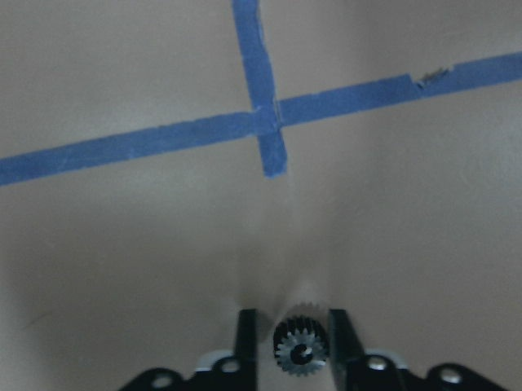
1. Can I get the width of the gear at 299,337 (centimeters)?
2.1
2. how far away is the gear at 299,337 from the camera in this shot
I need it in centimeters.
15.1
